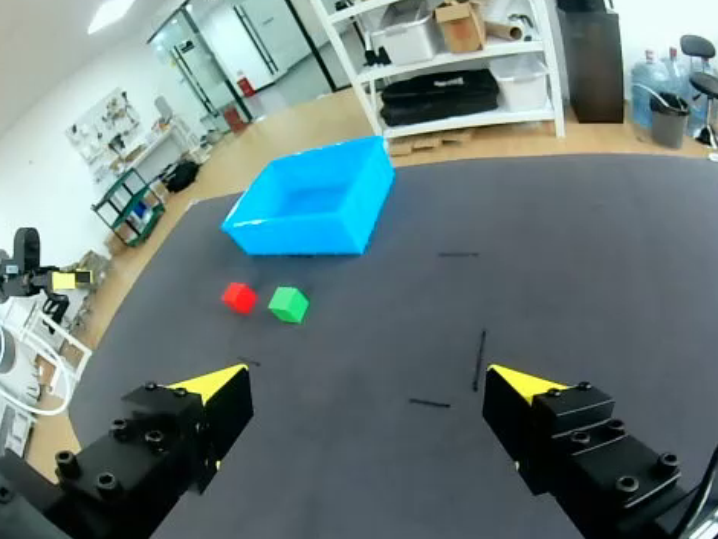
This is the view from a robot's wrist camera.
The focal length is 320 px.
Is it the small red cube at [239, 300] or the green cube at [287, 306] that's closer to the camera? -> That's the green cube.
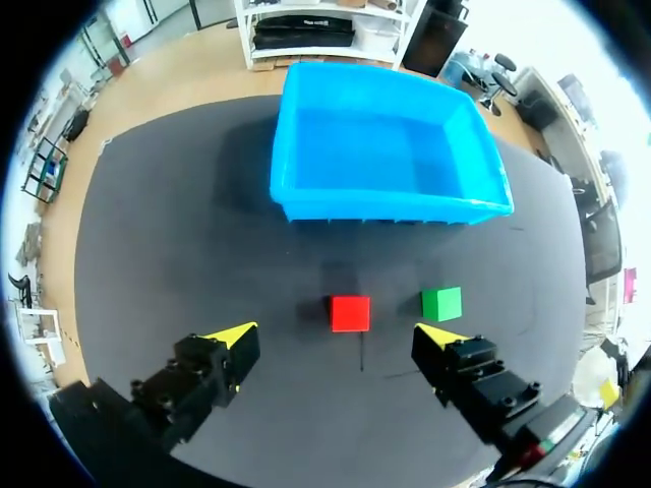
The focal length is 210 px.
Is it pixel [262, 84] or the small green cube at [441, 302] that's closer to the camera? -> That's the small green cube at [441, 302].
